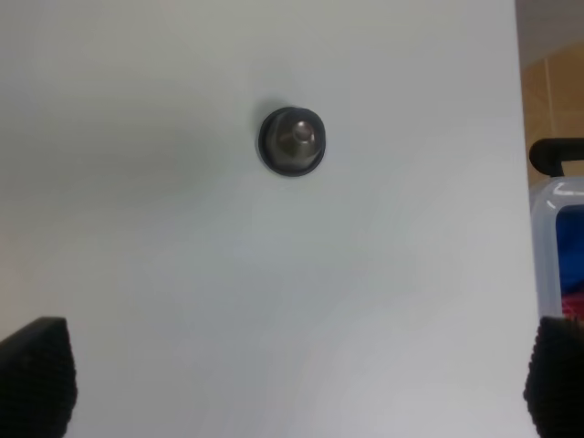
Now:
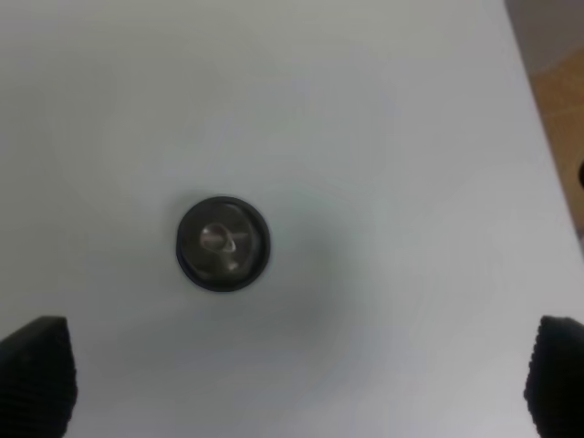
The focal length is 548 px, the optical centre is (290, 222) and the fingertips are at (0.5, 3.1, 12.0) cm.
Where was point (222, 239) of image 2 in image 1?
[309, 133]
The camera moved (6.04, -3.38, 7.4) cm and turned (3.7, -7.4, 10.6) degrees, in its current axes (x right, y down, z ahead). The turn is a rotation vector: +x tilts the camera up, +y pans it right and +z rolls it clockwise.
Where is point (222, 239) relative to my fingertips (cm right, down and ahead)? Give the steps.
Match in image 1: (309, 133)
Lens distortion: small
With the camera's turn undone = (309, 133) rotated by (-3.7, 7.4, -10.6) degrees = (366, 160)
Shift in x = 366 − 222 = 144 px
Pixels from centre = 366 − 290 = 76 px
Depth = (focal length × move right − pixels from centre × move ahead) / shift = (548 × 6.04 − 76 × 7.4) / 144 = (3309.92 − 562.4) / 144 = 2747.52 / 144 = 19.1 cm
Right of the camera = (x − centre x) × depth / focal length = (222 − 290) × 19.1 / 548 = -2.4 cm
Down from the camera = (y − centre y) × depth / focal length = (239 − 222) × 19.1 / 548 = 0.6 cm
From the fingertips = (right, down, depth) − fingertips = (-2.4, 0.6, 19.1) − (0.5, 3.1, 12.0) = (-2.9, -2.5, 7.1) cm
Between the fingers? no
